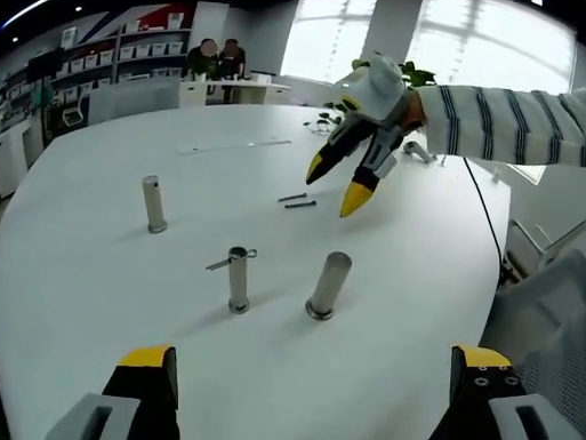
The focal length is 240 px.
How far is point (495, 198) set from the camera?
2.501 ft

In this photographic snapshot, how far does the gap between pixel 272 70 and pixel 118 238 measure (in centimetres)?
454.8

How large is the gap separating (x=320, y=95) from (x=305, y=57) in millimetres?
808

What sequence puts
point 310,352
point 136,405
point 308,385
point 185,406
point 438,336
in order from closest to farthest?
point 136,405
point 185,406
point 308,385
point 310,352
point 438,336

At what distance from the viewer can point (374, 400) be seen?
141 millimetres

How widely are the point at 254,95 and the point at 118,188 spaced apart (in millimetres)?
3320

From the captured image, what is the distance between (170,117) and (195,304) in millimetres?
796

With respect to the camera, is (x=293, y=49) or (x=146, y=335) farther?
(x=293, y=49)

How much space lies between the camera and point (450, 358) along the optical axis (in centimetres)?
17.5

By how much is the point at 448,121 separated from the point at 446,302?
22.7 cm

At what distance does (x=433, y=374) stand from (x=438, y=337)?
0.05 metres

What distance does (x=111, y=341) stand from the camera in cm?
14.0

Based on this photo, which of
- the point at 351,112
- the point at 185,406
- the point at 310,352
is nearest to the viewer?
the point at 185,406

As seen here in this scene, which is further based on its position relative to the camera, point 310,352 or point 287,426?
point 310,352

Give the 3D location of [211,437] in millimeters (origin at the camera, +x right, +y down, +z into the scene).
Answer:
(-57, 138, 104)

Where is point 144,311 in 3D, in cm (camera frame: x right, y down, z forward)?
(-13.2, 7.6, 17.3)

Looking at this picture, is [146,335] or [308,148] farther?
[308,148]

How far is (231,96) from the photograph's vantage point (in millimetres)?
3556

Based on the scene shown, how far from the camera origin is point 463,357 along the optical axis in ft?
0.26

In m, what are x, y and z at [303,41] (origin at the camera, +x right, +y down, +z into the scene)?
(0.104, -2.922, 3.171)

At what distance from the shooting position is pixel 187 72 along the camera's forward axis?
2709 millimetres

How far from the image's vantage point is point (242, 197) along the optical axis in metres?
0.35

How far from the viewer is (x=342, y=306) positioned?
0.713ft
